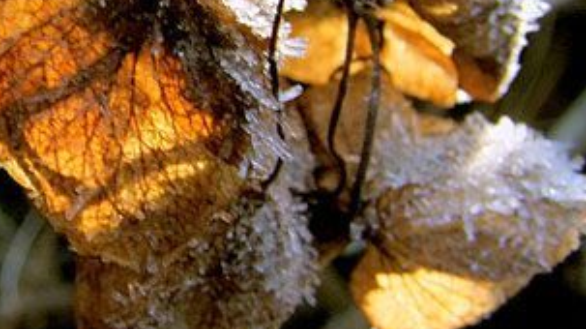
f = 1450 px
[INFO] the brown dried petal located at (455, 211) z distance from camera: 76 millimetres.
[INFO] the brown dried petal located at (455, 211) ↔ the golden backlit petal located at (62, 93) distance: 23 millimetres.
